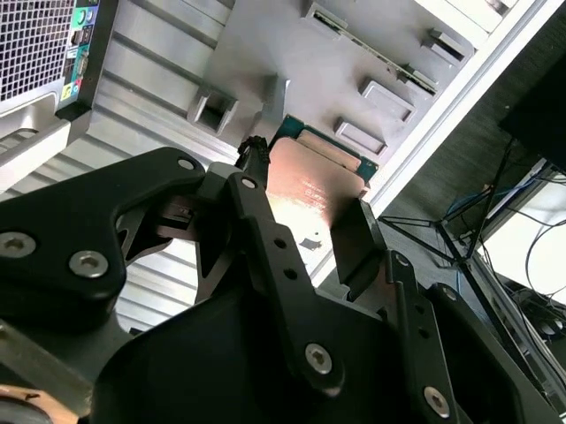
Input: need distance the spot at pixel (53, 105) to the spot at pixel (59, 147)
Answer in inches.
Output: Estimated: 1.5 in.
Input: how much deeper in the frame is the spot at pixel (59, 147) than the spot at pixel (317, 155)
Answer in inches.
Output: 7.1 in, approximately.
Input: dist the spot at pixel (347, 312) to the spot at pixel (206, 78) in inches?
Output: They're about 12.5 in apart.
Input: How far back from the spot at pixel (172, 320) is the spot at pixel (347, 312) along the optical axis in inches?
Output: That's about 0.9 in.
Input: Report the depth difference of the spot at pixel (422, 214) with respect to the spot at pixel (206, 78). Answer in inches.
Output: 42.6 in behind.
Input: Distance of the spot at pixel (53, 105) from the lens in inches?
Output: I'd say 12.2 in.
